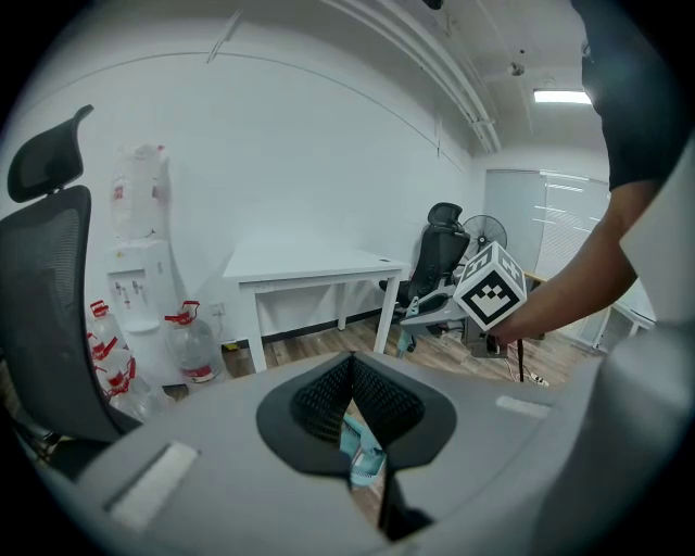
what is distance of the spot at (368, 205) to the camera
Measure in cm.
130.3cm
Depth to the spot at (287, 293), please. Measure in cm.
114.6cm
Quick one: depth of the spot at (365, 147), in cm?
111.7cm
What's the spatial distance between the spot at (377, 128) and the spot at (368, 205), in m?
0.705m
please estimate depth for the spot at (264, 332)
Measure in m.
1.132m
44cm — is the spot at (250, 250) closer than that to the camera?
Nope
